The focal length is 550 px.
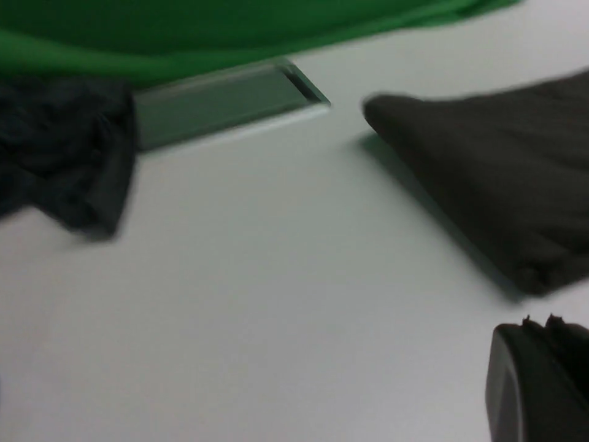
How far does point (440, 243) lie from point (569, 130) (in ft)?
0.70

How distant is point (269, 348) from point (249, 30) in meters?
0.42

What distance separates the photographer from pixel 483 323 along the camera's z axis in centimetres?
40.9

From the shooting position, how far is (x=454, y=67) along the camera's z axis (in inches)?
26.75

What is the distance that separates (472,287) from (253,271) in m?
0.18

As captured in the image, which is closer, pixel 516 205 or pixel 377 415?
pixel 377 415

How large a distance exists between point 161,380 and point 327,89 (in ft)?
1.31

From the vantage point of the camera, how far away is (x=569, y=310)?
1.349ft

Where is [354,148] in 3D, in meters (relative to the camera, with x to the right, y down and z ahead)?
(0.063, -0.076, 0.578)

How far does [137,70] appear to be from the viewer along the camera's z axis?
637mm

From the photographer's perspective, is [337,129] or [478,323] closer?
[478,323]

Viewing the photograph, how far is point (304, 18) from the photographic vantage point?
695 millimetres

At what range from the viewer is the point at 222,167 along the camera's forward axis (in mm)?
570

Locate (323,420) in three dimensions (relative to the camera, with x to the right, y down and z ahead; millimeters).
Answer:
(19, 133, 367)

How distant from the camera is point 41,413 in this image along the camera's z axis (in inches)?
15.32

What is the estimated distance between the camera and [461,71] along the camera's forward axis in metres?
0.67

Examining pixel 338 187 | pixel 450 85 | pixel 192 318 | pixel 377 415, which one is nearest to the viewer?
pixel 377 415

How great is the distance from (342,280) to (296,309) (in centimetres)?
4.6

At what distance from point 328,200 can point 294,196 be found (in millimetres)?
33

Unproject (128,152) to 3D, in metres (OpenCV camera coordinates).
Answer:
(-0.162, -0.067, 0.558)

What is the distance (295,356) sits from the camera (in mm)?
404

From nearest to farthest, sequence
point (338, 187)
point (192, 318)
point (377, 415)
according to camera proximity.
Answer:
1. point (377, 415)
2. point (192, 318)
3. point (338, 187)

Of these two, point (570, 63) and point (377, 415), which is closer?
point (377, 415)
